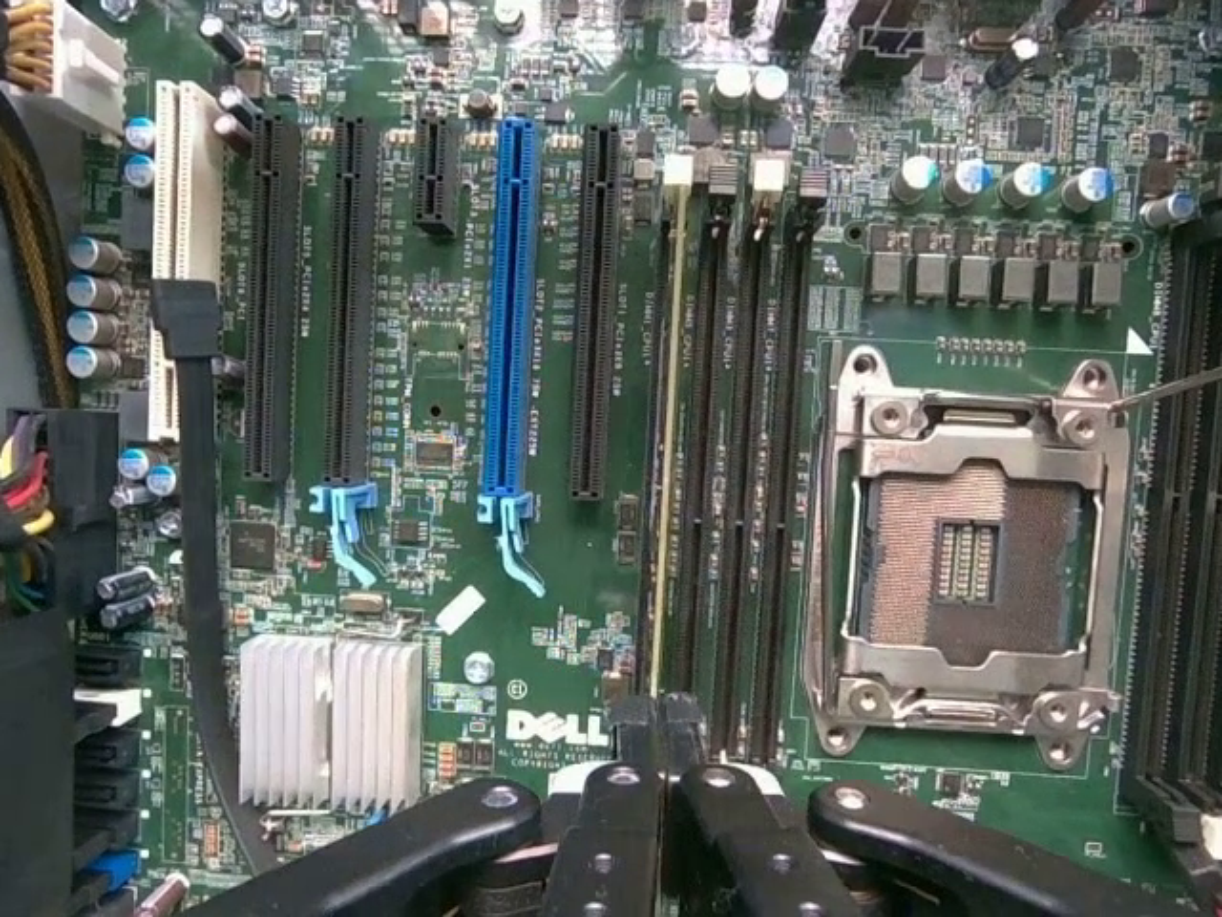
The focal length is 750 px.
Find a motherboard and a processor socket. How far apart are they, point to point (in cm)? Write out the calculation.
Motherboard: at (621, 434), depth ≈ 19.0 cm
Processor socket: at (965, 558), depth ≈ 18.6 cm
Offset in the image plane ≈ 9.1 cm
Depth offset = 19.0 − 18.6 = 0.4 cm
Distance = √(offset in the image plane² + depth offset²) = √(9.1² + 0.4²) = 9.1 cm
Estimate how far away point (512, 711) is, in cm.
19.5
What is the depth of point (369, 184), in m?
0.187
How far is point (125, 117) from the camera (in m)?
0.191
